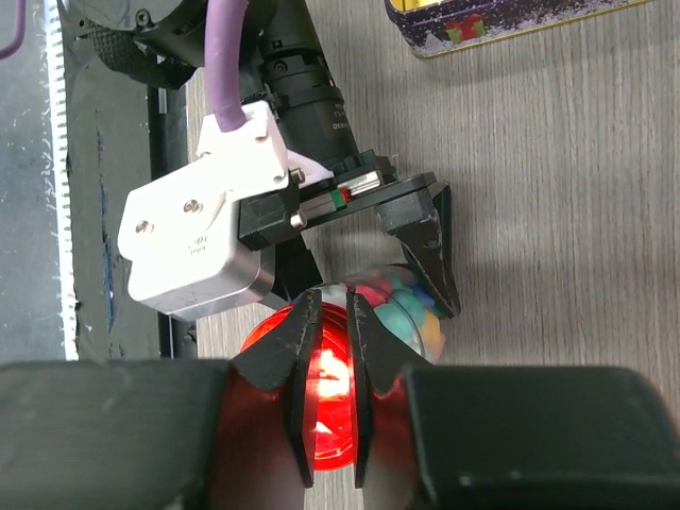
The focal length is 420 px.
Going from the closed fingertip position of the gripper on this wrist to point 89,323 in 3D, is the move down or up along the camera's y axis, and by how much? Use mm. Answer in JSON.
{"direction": "down", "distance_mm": 48}

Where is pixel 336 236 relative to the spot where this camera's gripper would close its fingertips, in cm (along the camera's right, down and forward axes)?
(-0.1, -3.1, 14.1)

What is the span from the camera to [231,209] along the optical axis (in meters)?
0.122

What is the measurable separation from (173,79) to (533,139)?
19.2 centimetres

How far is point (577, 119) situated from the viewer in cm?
22.8

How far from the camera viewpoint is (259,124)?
100mm

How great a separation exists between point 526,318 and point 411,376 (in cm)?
22.9

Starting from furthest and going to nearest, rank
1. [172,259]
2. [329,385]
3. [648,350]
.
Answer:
[648,350] > [329,385] > [172,259]

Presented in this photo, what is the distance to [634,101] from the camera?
0.217 metres

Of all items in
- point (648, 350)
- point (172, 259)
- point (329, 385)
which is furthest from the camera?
point (648, 350)

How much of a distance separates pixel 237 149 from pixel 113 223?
329 mm

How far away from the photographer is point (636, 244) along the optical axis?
22.0 cm

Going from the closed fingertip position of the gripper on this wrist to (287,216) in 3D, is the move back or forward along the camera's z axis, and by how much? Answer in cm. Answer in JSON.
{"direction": "back", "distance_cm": 3.2}

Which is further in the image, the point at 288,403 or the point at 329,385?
the point at 329,385

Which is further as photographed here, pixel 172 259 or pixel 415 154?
pixel 415 154

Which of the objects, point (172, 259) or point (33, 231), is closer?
point (172, 259)

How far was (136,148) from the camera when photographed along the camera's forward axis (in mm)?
361

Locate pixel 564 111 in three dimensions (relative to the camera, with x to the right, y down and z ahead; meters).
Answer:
(0.125, -0.080, 0.231)

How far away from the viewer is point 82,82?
1.248 feet

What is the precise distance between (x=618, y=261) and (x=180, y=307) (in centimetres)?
22.2

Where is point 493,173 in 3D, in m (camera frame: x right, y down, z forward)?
(0.091, -0.048, 0.247)

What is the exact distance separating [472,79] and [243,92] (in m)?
0.141

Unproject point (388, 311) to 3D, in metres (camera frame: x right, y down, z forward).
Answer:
(0.022, 0.027, 0.196)

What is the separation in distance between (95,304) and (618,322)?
1.376ft

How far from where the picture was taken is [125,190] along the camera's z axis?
14.48 inches

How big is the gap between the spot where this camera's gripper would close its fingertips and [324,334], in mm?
11

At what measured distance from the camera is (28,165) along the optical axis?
1.374 feet
